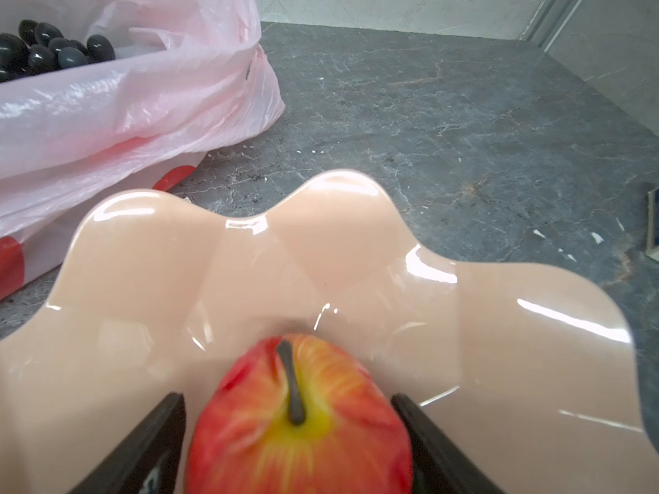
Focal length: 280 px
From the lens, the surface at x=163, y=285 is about 107 mm away.
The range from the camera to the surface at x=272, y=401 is 68 mm.
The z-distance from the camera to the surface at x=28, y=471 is 75 mm.
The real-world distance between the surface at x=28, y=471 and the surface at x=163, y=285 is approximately 68 mm.
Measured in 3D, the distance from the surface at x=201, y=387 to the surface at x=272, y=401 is 64 mm.
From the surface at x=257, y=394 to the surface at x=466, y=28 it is 632 mm.
